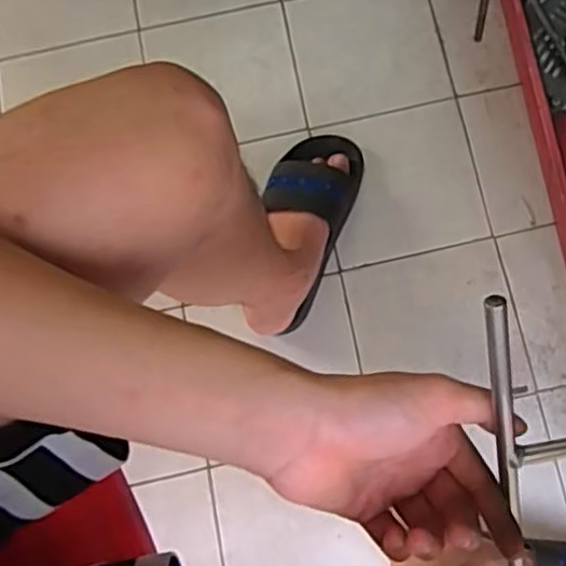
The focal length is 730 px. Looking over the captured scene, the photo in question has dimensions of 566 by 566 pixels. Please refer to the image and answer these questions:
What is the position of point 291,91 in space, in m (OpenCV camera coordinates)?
(0.015, -0.260, 0.996)

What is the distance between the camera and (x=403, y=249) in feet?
2.968

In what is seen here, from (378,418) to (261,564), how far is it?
58.5 centimetres

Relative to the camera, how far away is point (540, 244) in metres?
0.876

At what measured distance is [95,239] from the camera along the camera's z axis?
0.393 meters

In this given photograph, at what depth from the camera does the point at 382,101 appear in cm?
96.3

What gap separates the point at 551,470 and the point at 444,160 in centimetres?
41.5

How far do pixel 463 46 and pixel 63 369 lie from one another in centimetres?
78.1

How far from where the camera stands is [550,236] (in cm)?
87.2

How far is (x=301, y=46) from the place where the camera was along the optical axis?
40.00 inches

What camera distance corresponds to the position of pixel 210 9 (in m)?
1.039

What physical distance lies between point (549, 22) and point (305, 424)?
43.9 cm

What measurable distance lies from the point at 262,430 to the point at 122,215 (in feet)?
0.453

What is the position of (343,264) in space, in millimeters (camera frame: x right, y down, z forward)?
(79, -23, 917)

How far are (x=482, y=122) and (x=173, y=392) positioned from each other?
72.7 cm

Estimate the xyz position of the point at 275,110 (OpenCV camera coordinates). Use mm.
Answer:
(-6, -231, 986)

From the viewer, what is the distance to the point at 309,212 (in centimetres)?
87.4

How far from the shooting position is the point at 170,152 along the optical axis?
39.5 centimetres
